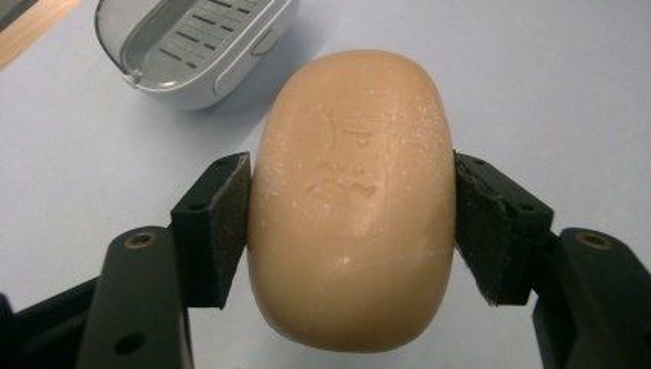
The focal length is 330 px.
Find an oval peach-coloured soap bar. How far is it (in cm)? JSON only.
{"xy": [350, 211], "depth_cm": 8.1}
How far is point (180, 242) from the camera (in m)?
0.07
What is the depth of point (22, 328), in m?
0.06
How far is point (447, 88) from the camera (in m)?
0.23
